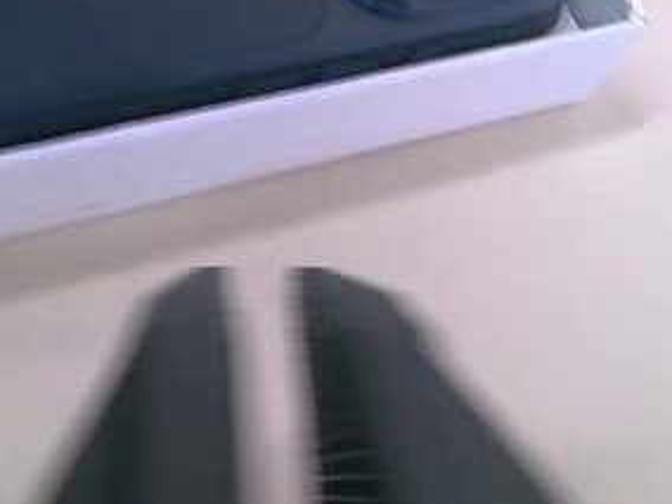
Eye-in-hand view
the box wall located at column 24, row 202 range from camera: 12.9 centimeters
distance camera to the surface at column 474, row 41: 16.6 centimeters
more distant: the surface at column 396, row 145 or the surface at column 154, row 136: the surface at column 396, row 145
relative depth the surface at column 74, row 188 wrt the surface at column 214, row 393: 5.8 centimeters
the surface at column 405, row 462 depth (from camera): 6.9 centimeters
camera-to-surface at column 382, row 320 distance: 8.4 centimeters
